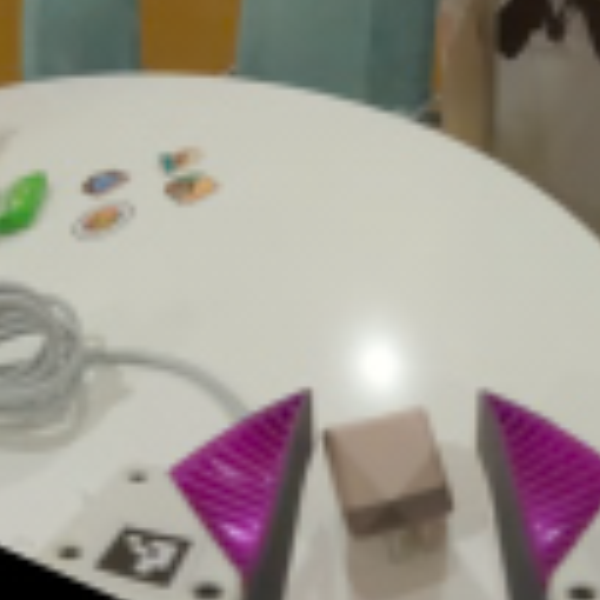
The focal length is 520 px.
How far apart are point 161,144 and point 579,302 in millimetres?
445

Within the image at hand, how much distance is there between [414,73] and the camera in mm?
839

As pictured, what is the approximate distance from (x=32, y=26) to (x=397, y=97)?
1201 millimetres

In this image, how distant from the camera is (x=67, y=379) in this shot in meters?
0.25

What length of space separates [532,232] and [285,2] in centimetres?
87.0

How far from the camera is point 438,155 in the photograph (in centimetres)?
42.1

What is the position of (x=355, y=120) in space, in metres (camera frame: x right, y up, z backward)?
(0.054, 0.183, -0.504)

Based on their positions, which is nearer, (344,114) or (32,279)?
(32,279)

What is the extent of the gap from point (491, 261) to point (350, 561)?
0.20 m

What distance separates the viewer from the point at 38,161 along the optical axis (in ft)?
1.84

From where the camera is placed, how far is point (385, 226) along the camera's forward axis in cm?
35.1

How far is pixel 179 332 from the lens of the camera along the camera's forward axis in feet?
0.99

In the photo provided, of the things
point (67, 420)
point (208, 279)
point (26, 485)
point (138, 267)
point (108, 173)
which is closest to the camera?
point (26, 485)

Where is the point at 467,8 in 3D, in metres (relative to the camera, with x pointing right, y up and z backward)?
(0.363, 0.653, -0.983)

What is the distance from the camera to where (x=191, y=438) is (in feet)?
0.80

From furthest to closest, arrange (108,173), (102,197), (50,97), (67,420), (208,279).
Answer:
(50,97) > (108,173) > (102,197) > (208,279) > (67,420)

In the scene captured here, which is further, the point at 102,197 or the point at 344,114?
the point at 344,114

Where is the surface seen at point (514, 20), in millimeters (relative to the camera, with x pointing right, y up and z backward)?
(436, 578, -891)

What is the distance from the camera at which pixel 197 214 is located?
402mm

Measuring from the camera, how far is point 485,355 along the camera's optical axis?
251mm

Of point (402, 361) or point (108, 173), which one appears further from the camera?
point (108, 173)

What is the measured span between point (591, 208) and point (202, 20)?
6.573 feet

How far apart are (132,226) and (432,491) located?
0.33m
